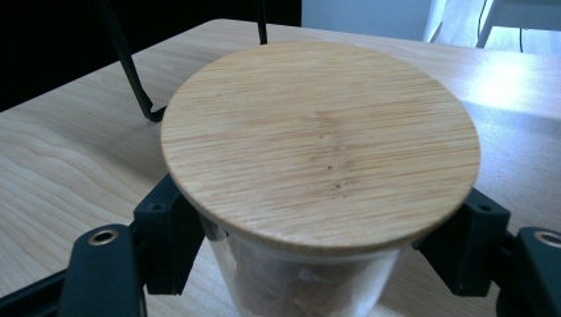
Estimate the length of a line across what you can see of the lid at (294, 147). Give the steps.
Real size: about 7.1 cm
Edges: (162, 147), (478, 147)
Size in pixels = 478 - 162 = 316 px
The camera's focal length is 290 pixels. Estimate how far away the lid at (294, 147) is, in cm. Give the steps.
Distance = focal length * real size / size in pixels = 290 * 7.1 / 316 = 6.5 cm
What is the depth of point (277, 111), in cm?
7.2
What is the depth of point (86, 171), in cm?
22.9
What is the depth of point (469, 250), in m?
0.069
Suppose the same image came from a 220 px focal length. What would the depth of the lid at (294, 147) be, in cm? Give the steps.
Distance = focal length * real size / size in pixels = 220 * 7.1 / 316 = 4.9 cm
